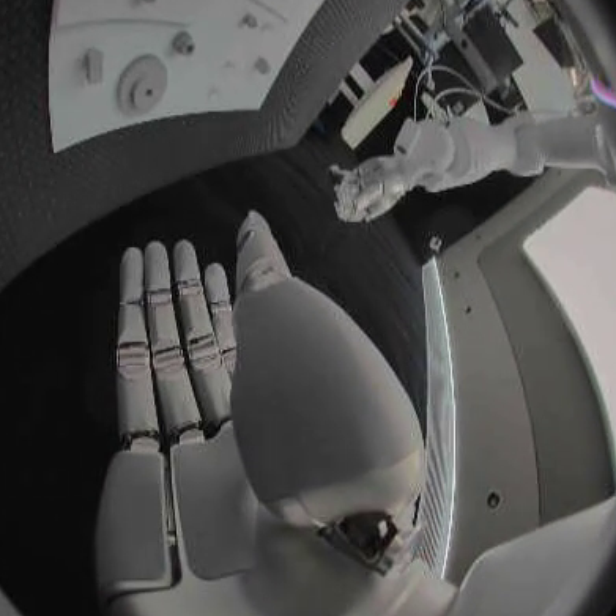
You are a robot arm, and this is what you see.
Which has more distance from the camera: the point at x=174, y=104 or the point at x=295, y=84?
Answer: point at x=295, y=84
how far away is the point at x=293, y=79 from the camera in this shot
(Unit: mm) Number only.
Answer: 375
Which is at a greater distance from the camera, the point at x=213, y=62 or the point at x=336, y=63?
Answer: point at x=336, y=63
What's the camera depth reading for the point at x=243, y=144 in mm? Number only.
Answer: 444
